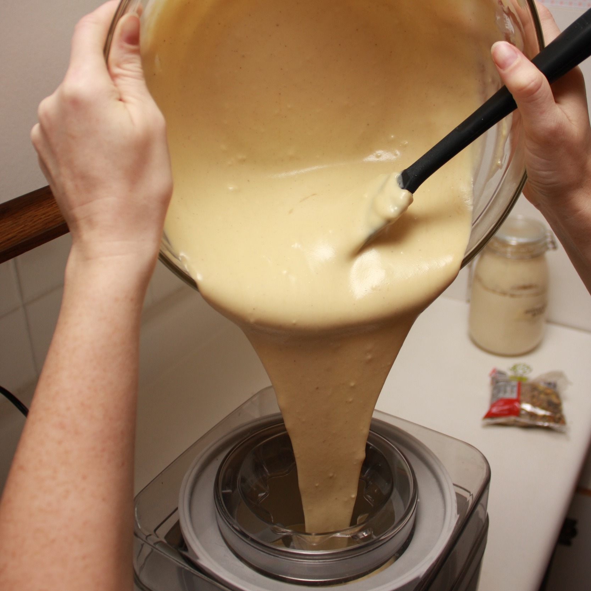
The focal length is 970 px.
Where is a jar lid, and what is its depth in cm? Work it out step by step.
Position in the image: (522, 238)
Edge pixels: (490, 239), (553, 237)
Size in the image = sqrt((553 - 490)^2 + (239 - 237)^2) = 63 px
Physical size: about 7.8 cm
Distance from the camera = focal length * physical size / size in the image = 970 * 7.8 / 63 = 120.1 cm
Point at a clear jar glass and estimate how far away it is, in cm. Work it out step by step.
Position in the image: (512, 289)
Edge pixels: (498, 354), (525, 218)
Size in the image = sqrt((525 - 498)^2 + (354 - 218)^2) = 139 px
Physical size: about 17.6 cm
Distance from the camera = focal length * physical size / size in the image = 970 * 17.6 / 139 = 122.8 cm
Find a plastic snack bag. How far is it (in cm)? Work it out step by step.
Position in the image: (527, 399)
Edge pixels: (490, 395), (561, 402)
Size in the image = sqrt((561 - 490)^2 + (402 - 395)^2) = 71 px
Physical size: about 8.7 cm
Distance from the camera = focal length * physical size / size in the image = 970 * 8.7 / 71 = 118.9 cm
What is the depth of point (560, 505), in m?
1.082
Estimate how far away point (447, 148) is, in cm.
80.7
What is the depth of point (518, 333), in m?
1.259
